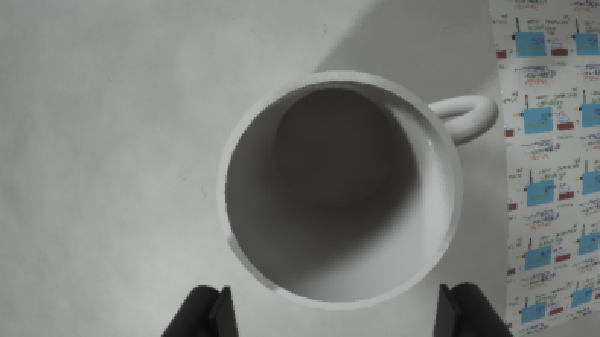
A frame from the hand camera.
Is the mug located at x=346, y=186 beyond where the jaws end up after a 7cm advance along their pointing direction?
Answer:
Yep
